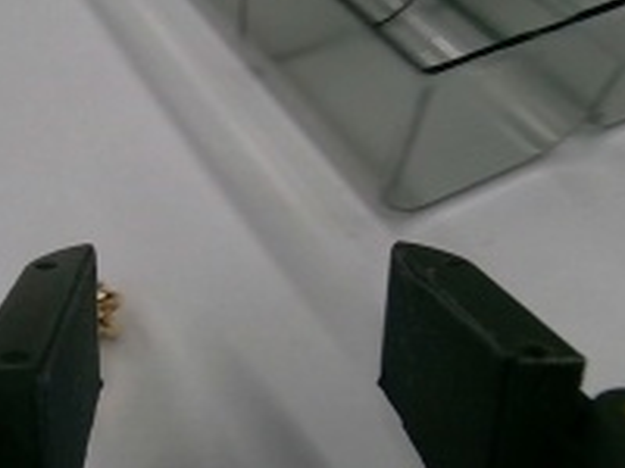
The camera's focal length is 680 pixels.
(1) Please verify whether the lens is less than 38 centimetres from the surface at x=535, y=210. Write 1 for yes and 0 for no.
Solution: 1
(2) Along the viewing direction, how far away is the surface at x=498, y=92, in cm? Round it.
Solution: 14 centimetres
(3) Given the surface at x=426, y=92 and the surface at x=232, y=241, return the one farther from the camera.
Solution: The surface at x=232, y=241
(4) Depth of the surface at x=207, y=238 minus depth of the surface at x=179, y=369, in cm? Round it.
Solution: 2 centimetres
(5) how far is the surface at x=232, y=241 from the surface at x=535, y=210 in real life
In cm, please. Round it.
Solution: 7 centimetres
(6) Tell me the distance from the camera to the surface at x=373, y=260. In cm, please. Round it.
Solution: 15 centimetres
(7) If I drew a straight line from the surface at x=207, y=238 to the surface at x=498, y=92, how long would it be, in cm? Round it.
Solution: 7 centimetres
